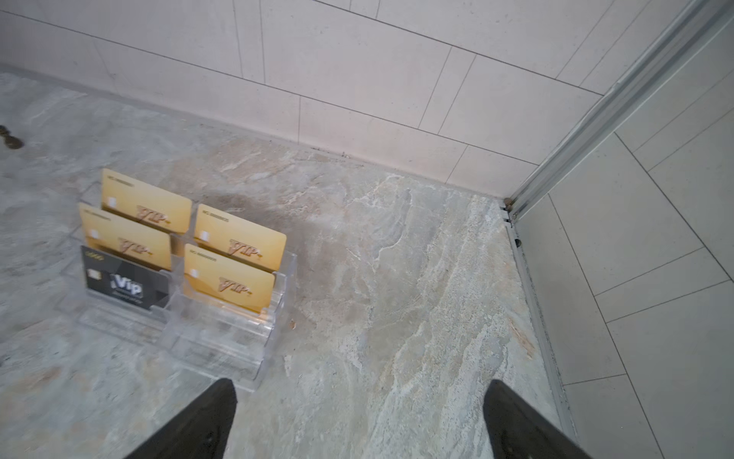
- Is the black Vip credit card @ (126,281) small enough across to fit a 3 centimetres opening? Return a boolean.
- False
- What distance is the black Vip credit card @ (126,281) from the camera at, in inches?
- 9.7 inches.
